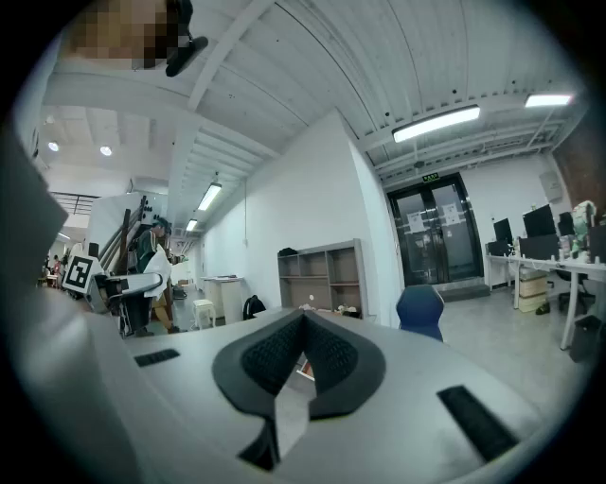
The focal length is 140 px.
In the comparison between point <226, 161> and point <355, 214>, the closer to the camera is point <355, 214>.
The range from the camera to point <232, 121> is 4.3 ft.
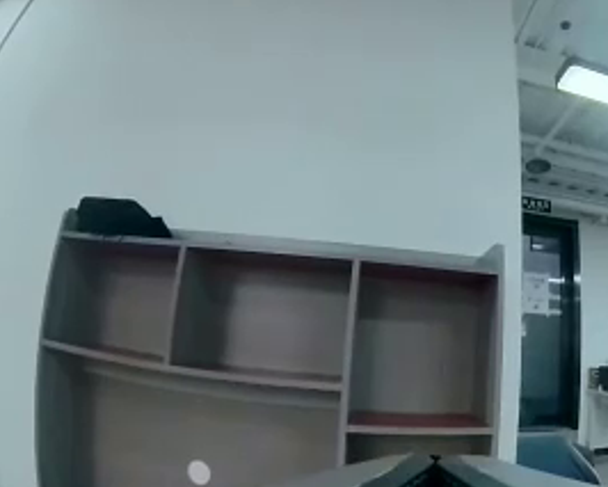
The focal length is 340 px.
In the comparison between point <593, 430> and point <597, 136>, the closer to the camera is point <597, 136>.
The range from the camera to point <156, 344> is 2.5 ft.
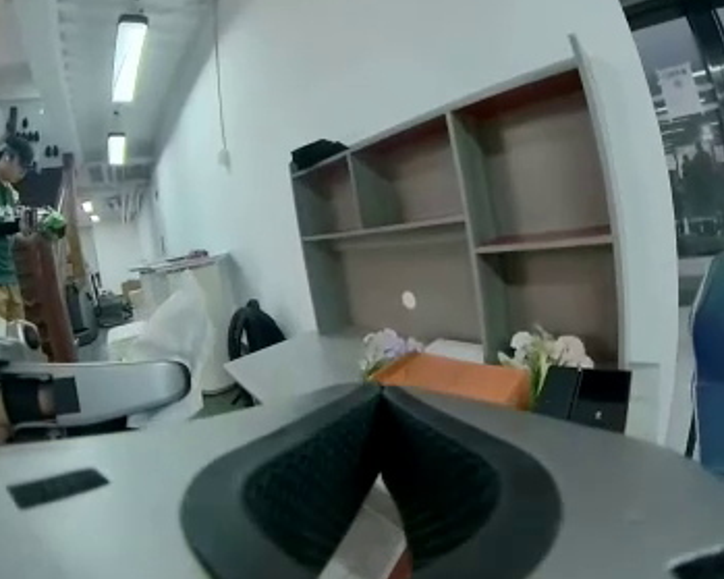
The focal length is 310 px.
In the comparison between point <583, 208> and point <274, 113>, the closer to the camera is point <583, 208>.
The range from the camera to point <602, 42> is 1.2 ft.
